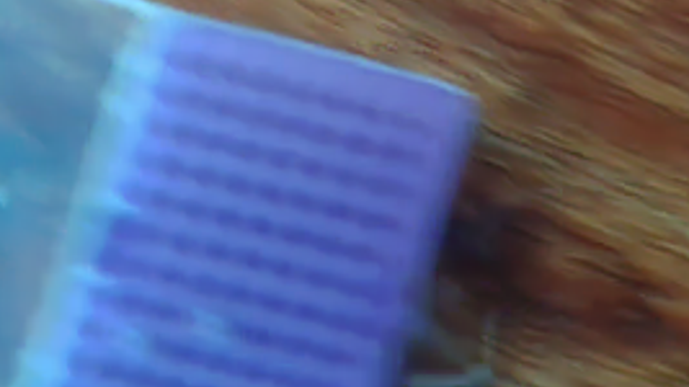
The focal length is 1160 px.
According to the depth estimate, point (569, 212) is 33.5cm from the camera.
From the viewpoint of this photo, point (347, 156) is 29.9cm away.
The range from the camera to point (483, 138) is 33.8cm.
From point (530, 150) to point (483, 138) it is 1.4cm.
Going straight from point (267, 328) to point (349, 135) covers 5.3cm.
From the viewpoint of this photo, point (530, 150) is 33.6cm away.
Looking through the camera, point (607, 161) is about 33.2cm away.
